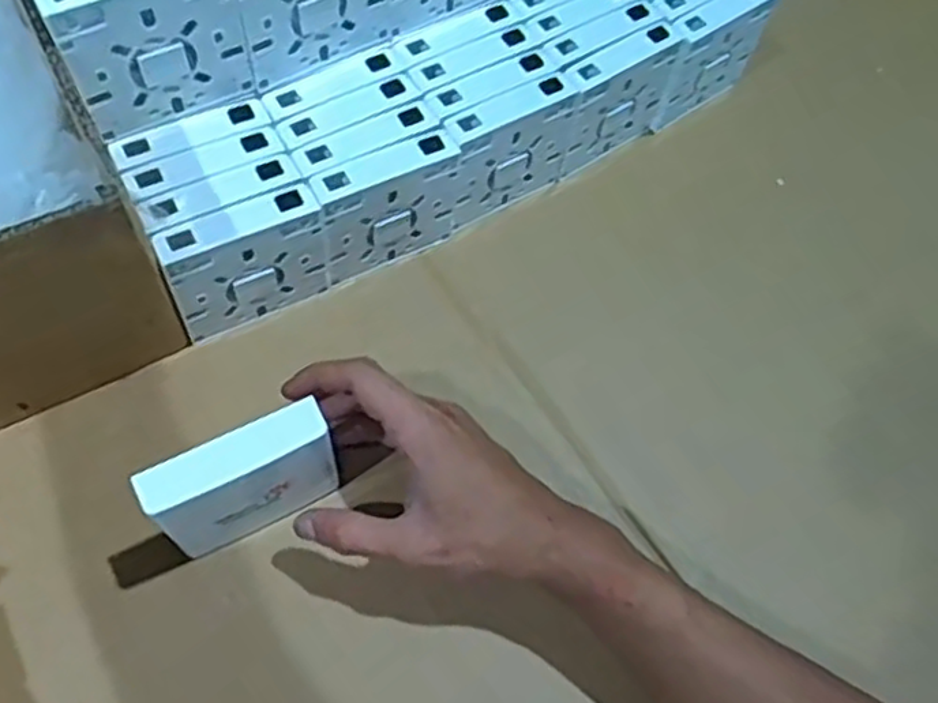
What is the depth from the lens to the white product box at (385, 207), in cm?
49.9
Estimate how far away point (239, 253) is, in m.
0.46
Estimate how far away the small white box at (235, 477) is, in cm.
41.0
